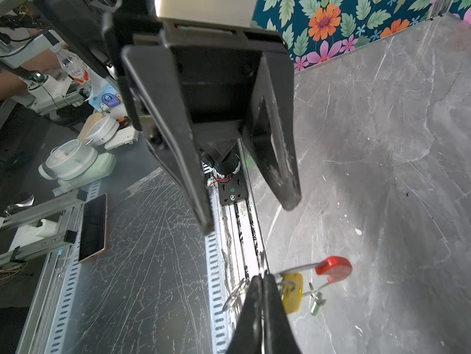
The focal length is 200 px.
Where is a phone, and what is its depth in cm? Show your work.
Location: (94, 225)
Opposite edges: (92, 257), (97, 196)
Apparent span = √((97 − 92)² + (257 − 196)²) = 61 px
Physical span ≈ 16.2 cm
Distance = focal length × physical span ÷ apparent span = 200 × 16.2 ÷ 61 = 53.1 cm
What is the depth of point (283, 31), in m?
0.611
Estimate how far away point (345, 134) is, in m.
0.496
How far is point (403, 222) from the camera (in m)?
0.376
